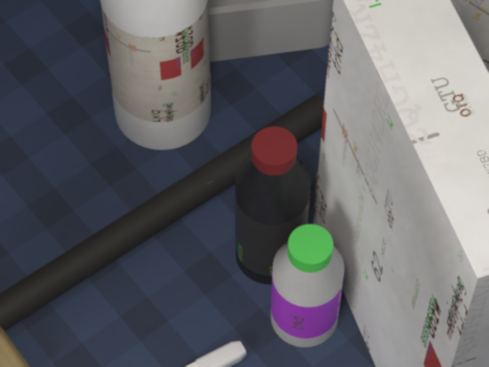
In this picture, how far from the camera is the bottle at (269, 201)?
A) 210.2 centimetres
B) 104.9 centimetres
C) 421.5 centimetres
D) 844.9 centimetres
B)
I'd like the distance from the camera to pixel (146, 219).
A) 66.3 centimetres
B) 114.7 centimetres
B)
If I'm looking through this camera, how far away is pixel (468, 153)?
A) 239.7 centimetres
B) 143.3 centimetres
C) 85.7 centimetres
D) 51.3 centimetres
C)
